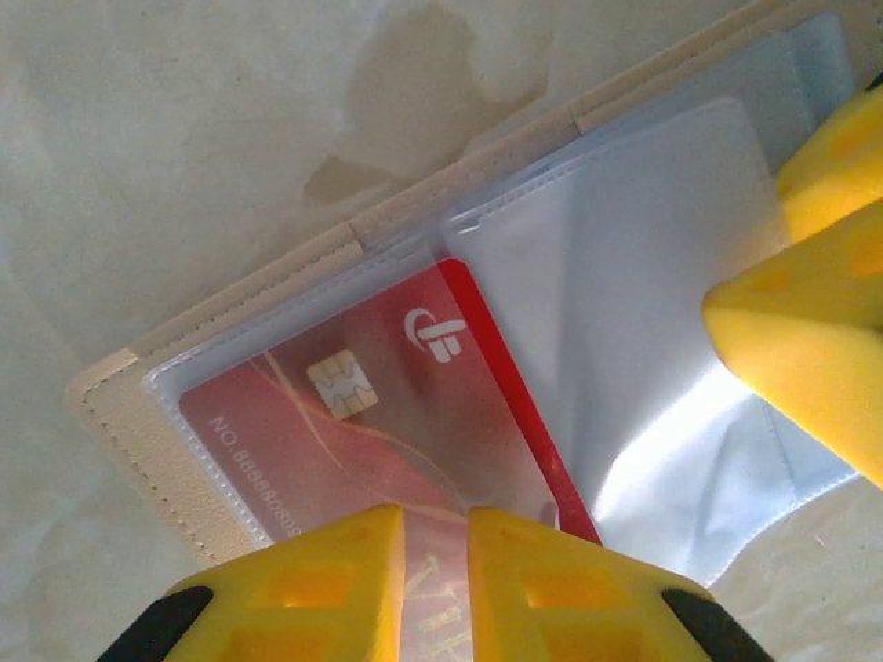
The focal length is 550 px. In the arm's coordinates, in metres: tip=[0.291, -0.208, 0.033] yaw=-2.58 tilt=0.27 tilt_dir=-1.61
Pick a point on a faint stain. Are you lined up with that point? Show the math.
Faint stain: pixel (414, 84)
Where the gripper would land: (431, 512)
Gap right in the picture ≈ -0.002 m
Gap up in the picture ≈ 0.076 m
Picture right, in the arm's axes = (cos(yaw), sin(yaw)) = (cos(-2.58), sin(-2.58)) = (-0.846, -0.533)
Picture up, in the arm's axes = (-sin(yaw), cos(yaw)) = (0.533, -0.846)
Move = gap right × picture right + gap up × picture up = -0.002 × (-0.846, -0.533) + 0.076 × (0.533, -0.846) = (0.042, -0.063) m
Target = tip + move = (0.291, -0.208) + (0.042, -0.063) = (0.333, -0.271) m
Distance to move = √(0.042² + (-0.063)²) = 0.076 m
Lined up (within 0.02 m)? 0.076 ≥ 0.02, so no
